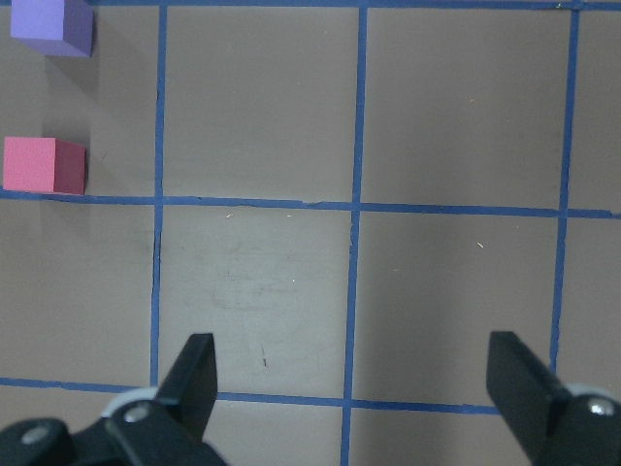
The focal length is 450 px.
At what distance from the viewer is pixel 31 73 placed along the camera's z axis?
21.80 inches

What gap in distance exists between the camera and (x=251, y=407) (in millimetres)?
555

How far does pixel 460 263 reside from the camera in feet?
1.753

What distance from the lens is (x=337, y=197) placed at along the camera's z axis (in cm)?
53.9

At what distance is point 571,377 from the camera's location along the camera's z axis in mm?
533

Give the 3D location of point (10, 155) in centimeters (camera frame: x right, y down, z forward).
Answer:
(-34.0, -8.3, 49.8)

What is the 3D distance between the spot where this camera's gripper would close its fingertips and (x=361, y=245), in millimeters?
383

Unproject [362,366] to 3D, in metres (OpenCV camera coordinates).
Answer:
(0.053, 0.162, 0.545)

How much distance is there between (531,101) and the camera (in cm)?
52.3

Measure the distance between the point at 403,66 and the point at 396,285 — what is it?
0.257 m

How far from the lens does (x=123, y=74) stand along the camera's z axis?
1.796ft

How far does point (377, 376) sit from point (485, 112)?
336mm

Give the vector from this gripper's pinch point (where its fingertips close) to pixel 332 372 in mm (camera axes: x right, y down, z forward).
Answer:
(5, 132, 388)

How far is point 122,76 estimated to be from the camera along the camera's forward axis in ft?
1.797

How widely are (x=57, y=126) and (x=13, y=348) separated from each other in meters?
0.283

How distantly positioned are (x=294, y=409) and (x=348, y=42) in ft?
1.454

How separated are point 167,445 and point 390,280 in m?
0.470

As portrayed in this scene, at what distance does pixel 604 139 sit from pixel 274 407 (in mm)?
500

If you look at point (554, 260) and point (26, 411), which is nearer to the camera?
point (554, 260)

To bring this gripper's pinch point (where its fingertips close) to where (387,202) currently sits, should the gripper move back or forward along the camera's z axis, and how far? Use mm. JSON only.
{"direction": "forward", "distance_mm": 377}

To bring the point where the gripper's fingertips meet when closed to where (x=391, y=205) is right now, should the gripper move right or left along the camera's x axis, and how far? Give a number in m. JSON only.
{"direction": "right", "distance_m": 0.075}

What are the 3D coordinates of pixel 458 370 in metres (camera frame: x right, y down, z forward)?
(0.166, 0.166, 0.540)

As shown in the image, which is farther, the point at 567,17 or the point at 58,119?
the point at 58,119

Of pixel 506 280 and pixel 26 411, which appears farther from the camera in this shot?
pixel 26 411

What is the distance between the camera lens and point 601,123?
1.704 ft
